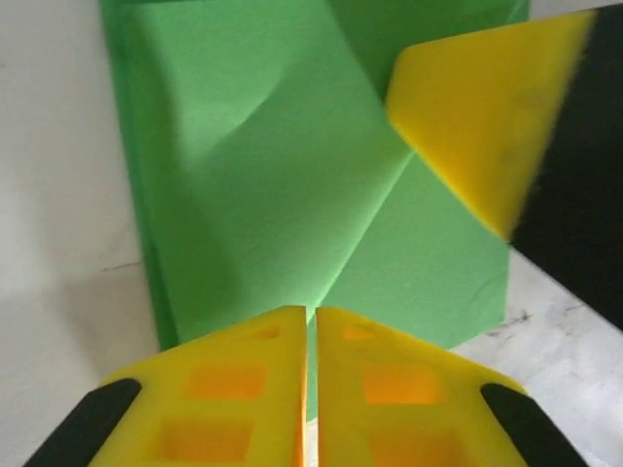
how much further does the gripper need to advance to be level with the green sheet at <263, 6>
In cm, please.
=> 1.9
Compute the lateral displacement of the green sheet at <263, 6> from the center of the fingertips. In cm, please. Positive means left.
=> +0.9
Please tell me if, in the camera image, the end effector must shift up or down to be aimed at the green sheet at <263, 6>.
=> up
